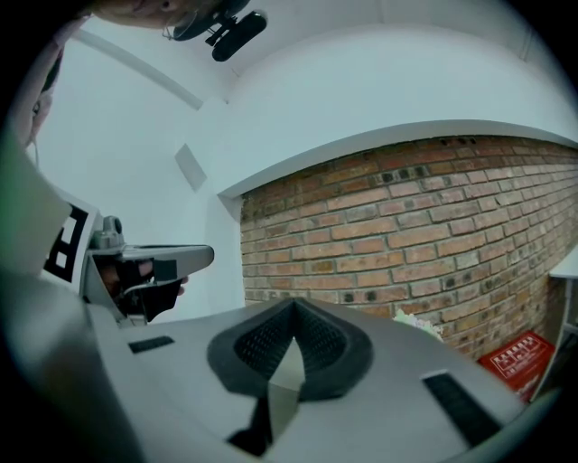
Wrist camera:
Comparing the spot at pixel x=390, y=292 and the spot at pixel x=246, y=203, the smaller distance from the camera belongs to the spot at pixel x=390, y=292.
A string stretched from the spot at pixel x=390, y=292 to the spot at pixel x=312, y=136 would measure 24.0 in.
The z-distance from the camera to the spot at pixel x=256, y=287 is 24.5 in.
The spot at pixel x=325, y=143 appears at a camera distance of 16.0 in.
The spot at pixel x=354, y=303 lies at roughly 16.9 in from the camera.
